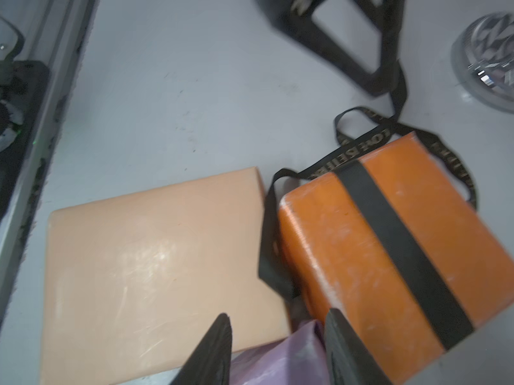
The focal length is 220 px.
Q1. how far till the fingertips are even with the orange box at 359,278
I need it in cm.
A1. About 4.5 centimetres.

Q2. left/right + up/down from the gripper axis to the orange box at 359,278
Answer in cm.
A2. Go 6.6 centimetres to the right and 2.2 centimetres down.

